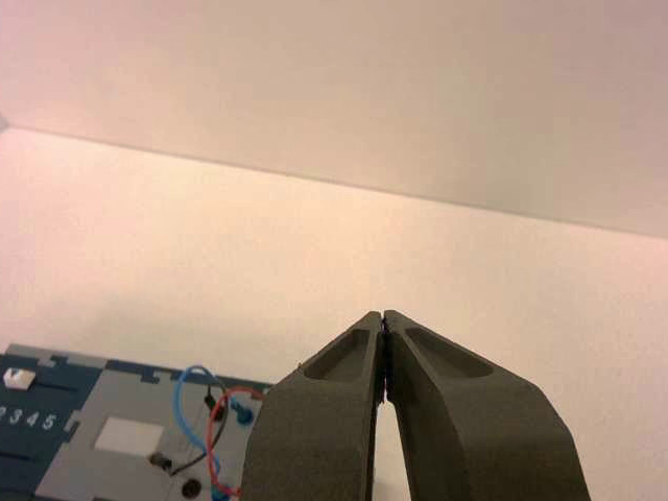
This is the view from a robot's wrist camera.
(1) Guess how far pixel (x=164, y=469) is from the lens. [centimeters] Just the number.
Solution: 33.9
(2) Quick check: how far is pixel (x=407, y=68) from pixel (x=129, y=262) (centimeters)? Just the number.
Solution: 42.1
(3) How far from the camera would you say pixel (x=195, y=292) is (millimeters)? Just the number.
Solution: 548
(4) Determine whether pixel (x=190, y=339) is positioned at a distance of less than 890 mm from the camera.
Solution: yes
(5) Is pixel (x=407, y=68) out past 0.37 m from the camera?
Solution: yes
